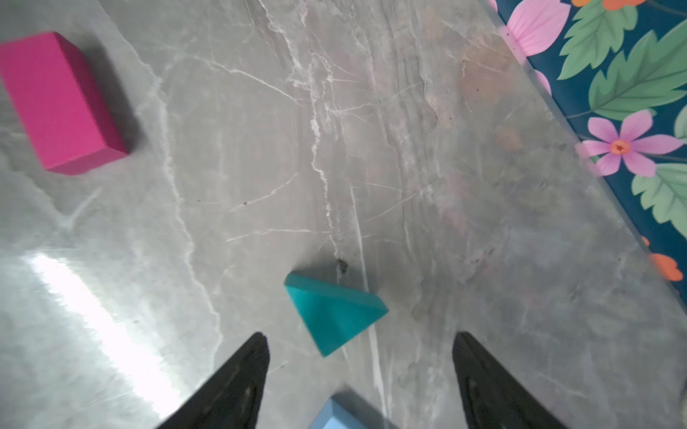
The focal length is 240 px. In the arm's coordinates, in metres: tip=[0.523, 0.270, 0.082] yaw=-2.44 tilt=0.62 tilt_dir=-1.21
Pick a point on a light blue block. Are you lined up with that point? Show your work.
Light blue block: pixel (330, 412)
Where the gripper would land, going straight down: (342, 322)
Error right in the image ≈ -0.003 m
Error up in the image ≈ -0.051 m
Image right, in the arm's axes = (cos(yaw), sin(yaw)) = (cos(-2.44), sin(-2.44)) = (-0.764, -0.645)
Image up, in the arm's axes = (-sin(yaw), cos(yaw)) = (0.645, -0.764)
Move = error right * image right + error up * image up = -0.003 * (-0.764, -0.645) + (-0.051) * (0.645, -0.764) = (-0.031, 0.041) m
New position = tip + move = (0.523, 0.270) + (-0.031, 0.041) = (0.492, 0.311) m
Distance to move = sqrt((-0.031)^2 + 0.041^2) = 0.051 m
Lined up (within 0.02 m)? 0.051 >= 0.02, so no
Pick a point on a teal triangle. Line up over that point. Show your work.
Teal triangle: pixel (337, 310)
Where the gripper would land, going straight down: (342, 322)
Error right in the image ≈ -0.003 m
Error up in the image ≈ 0.007 m
Image right, in the arm's axes = (cos(yaw), sin(yaw)) = (cos(-2.44), sin(-2.44)) = (-0.764, -0.645)
Image up, in the arm's axes = (-sin(yaw), cos(yaw)) = (0.645, -0.764)
Move = error right * image right + error up * image up = -0.003 * (-0.764, -0.645) + 0.007 * (0.645, -0.764) = (0.007, -0.003) m
New position = tip + move = (0.523, 0.270) + (0.007, -0.003) = (0.530, 0.267) m
Distance to move = sqrt(0.007^2 + (-0.003)^2) = 0.008 m
Lined up before moving (within 0.02 m)? 0.008 < 0.02, so yes
